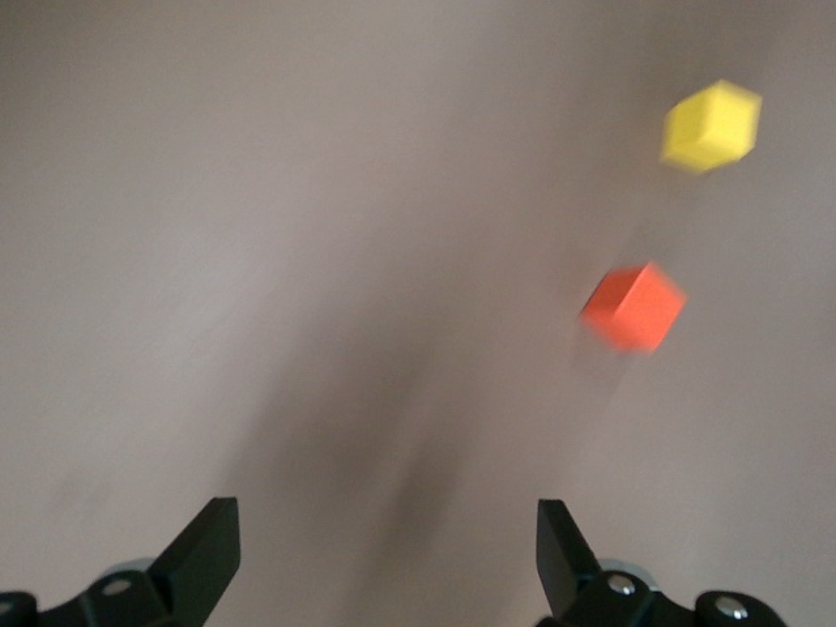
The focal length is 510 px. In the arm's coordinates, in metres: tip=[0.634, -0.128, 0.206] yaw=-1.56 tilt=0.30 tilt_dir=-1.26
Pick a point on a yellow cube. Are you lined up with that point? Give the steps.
Yellow cube: at (712, 127)
Where the gripper would land: (324, 405)
Offset right in the picture ≈ 0.331 m
Offset up in the picture ≈ 0.222 m
Picture right, in the arm's axes = (cos(yaw), sin(yaw)) = (cos(-1.56), sin(-1.56)) = (0.011, -1.000)
Picture up, in the arm's axes = (-sin(yaw), cos(yaw)) = (1.000, 0.011)
Move = offset right × picture right + offset up × picture up = 0.331 × (0.011, -1.000) + 0.222 × (1.000, 0.011) = (0.226, -0.329) m
Target = tip + move = (0.634, -0.128) + (0.226, -0.329) = (0.860, -0.457) m
Distance to move = √(0.226² + (-0.329)²) = 0.399 m
Lined up (within 0.02 m)? 0.399 ≥ 0.02, so no
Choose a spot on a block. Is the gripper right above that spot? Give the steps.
Block: at (634, 306)
Where the gripper would land: (324, 405)
Offset right in the picture ≈ 0.240 m
Offset up in the picture ≈ 0.068 m
Picture right, in the arm's axes = (cos(yaw), sin(yaw)) = (cos(-1.56), sin(-1.56)) = (0.011, -1.000)
Picture up, in the arm's axes = (-sin(yaw), cos(yaw)) = (1.000, 0.011)
Move = offset right × picture right + offset up × picture up = 0.240 × (0.011, -1.000) + 0.068 × (1.000, 0.011) = (0.071, -0.239) m
Target = tip + move = (0.634, -0.128) + (0.071, -0.239) = (0.705, -0.367) m
Distance to move = √(0.071² + (-0.239)²) = 0.249 m
Lined up (within 0.02 m)? 0.249 ≥ 0.02, so no
